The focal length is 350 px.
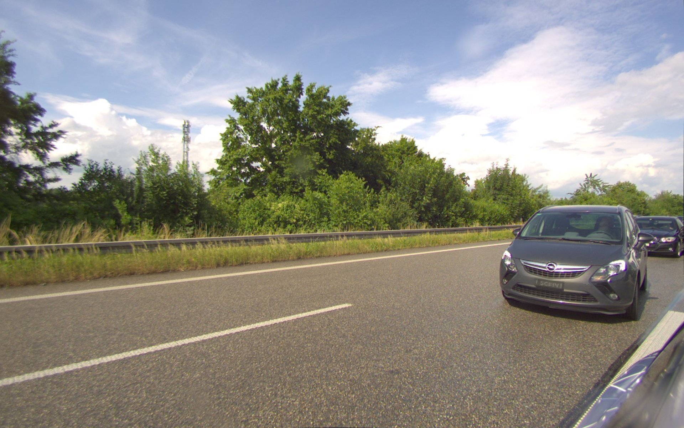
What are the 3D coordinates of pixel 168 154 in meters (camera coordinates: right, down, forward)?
(-5.92, -1.85, 12.36)

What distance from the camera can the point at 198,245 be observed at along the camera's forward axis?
979 cm

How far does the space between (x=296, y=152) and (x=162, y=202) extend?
9.52m

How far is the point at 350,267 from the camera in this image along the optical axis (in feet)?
30.7

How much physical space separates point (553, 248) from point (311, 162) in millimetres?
19734

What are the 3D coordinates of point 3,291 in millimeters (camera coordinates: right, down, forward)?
(-6200, 1454, 6563)

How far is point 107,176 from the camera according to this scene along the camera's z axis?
14.3 m

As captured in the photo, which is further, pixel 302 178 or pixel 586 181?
pixel 586 181

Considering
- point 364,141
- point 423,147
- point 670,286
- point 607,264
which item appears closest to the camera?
point 607,264

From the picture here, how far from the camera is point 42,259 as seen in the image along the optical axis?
757 cm

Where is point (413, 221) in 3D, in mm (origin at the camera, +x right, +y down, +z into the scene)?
(4539, 676, 21175)

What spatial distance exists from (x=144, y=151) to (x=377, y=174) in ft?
53.0

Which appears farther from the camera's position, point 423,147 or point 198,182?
point 423,147

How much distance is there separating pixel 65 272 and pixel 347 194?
11699 millimetres

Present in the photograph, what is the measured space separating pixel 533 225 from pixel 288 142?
17.9 meters

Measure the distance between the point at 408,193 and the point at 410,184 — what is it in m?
0.57

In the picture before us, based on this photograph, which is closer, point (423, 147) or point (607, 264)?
point (607, 264)

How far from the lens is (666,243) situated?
12246 millimetres

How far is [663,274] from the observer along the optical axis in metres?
8.46

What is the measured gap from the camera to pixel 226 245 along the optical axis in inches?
413

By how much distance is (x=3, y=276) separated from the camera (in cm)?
696

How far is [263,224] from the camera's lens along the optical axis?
1493 cm

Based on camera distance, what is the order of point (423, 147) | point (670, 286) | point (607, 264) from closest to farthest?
point (607, 264) → point (670, 286) → point (423, 147)
